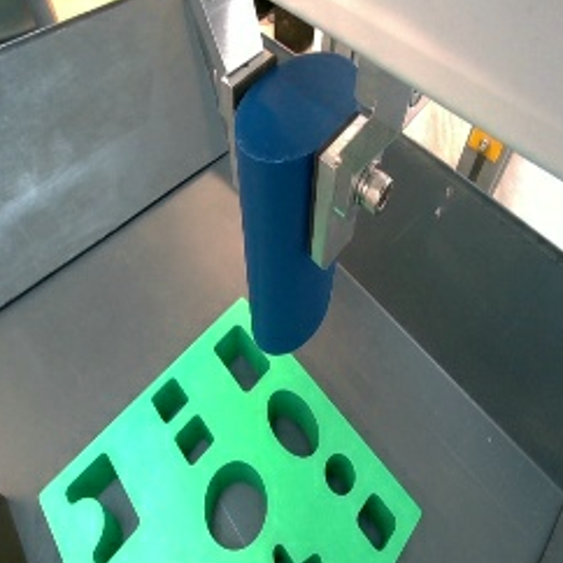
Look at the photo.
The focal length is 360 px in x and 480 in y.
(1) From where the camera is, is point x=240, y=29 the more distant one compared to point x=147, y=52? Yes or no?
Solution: No.
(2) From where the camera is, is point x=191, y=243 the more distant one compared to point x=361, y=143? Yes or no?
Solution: Yes.
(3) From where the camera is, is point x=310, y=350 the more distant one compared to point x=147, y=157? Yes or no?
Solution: No.
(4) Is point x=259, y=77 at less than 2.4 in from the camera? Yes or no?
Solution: No.
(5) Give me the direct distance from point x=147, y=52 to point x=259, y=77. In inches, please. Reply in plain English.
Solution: The straight-line distance between point x=147, y=52 and point x=259, y=77 is 17.6 in.
